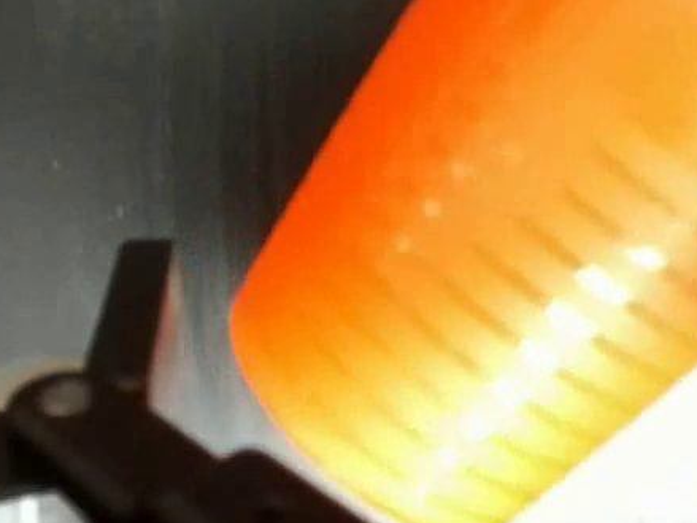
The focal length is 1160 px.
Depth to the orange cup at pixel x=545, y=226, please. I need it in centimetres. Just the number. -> 14.6
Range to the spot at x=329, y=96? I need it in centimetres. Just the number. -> 21.6
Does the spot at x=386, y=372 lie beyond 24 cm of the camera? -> no
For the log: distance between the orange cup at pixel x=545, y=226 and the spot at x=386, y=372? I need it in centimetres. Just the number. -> 2.9
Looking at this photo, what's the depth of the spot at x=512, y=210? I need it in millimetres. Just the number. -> 147
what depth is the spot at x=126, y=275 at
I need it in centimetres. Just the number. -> 14.3
